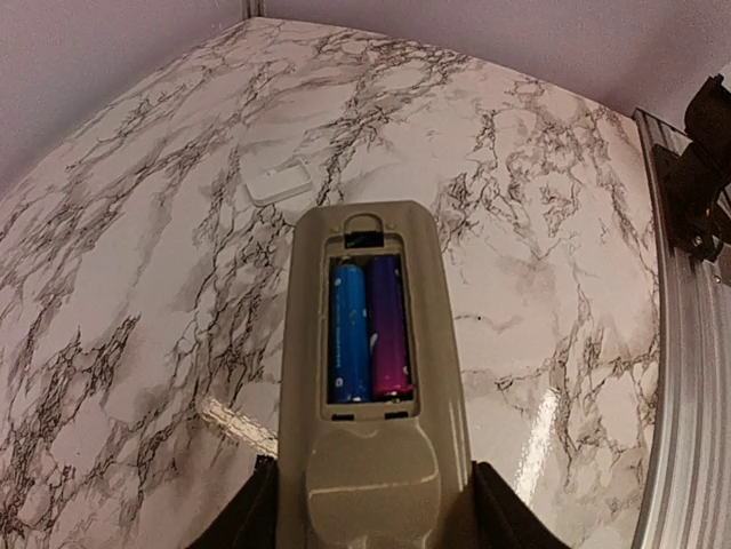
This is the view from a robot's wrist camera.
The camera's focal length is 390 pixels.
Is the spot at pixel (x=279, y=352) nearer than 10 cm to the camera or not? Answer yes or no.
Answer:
no
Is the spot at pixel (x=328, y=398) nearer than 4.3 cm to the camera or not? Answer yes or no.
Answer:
no
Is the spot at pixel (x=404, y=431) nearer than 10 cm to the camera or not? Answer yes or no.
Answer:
yes
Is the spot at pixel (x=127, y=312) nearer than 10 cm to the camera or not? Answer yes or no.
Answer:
no
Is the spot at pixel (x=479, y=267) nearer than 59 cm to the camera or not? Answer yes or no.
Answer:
yes
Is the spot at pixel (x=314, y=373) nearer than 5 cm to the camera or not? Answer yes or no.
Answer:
no
